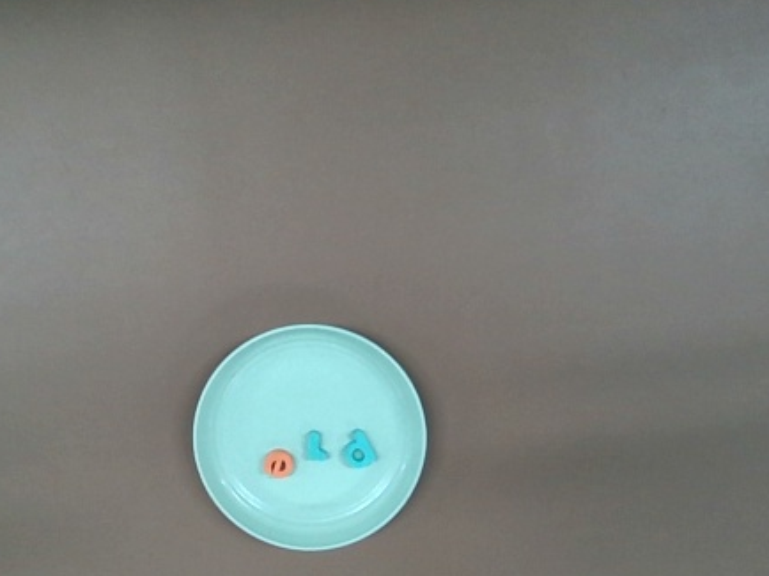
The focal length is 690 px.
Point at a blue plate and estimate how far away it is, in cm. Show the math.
Pixel: (310, 424)
Edges: (194, 437), (426, 437)
Span in pixels = 426 − 194 = 232 px
True span ≈ 19.9 cm
Depth = focal length × true span ÷ span in pixels = 690 × 19.9 ÷ 232 = 59.2 cm
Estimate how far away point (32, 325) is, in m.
0.603
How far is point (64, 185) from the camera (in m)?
0.580
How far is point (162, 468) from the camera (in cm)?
62.2
